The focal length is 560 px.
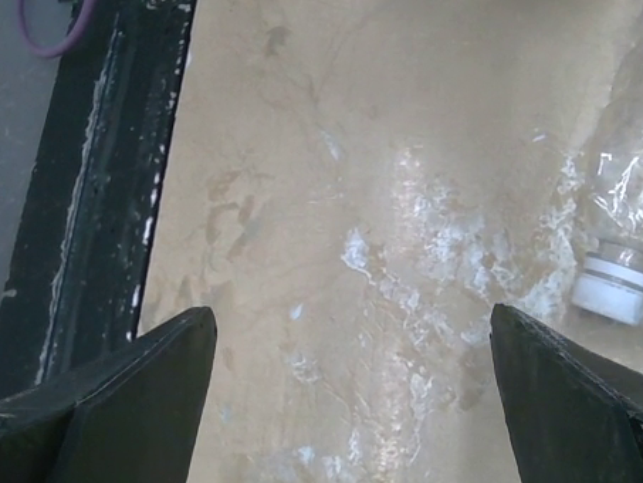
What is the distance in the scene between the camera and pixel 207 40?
39.6cm

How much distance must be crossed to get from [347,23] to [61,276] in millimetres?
250

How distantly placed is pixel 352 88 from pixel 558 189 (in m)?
0.14

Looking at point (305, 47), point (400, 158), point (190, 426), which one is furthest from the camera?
point (305, 47)

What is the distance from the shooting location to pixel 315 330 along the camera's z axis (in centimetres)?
30.8

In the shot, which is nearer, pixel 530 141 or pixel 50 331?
pixel 530 141

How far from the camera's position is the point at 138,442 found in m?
0.10

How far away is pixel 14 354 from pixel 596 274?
0.36 m

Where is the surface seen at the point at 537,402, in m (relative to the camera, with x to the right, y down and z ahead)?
(0.043, 0.032, 0.108)

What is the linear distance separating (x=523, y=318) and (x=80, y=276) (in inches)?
12.76

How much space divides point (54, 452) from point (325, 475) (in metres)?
0.23

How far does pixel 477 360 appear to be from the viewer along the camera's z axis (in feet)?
0.89

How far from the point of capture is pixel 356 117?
1.095ft

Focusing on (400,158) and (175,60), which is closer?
(400,158)

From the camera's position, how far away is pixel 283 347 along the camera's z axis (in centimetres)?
31.3

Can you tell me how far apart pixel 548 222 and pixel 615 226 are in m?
0.05

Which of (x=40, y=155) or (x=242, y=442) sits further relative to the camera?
(x=40, y=155)

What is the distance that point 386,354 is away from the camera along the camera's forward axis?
289mm

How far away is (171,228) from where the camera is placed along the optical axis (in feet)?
1.20

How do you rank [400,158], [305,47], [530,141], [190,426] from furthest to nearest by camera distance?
[305,47]
[400,158]
[530,141]
[190,426]

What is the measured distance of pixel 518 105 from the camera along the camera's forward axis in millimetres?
297

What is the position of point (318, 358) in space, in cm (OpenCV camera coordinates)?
(-0.1, 6.4, 30.3)

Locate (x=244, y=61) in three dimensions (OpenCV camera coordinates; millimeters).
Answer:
(-51, -120, 378)
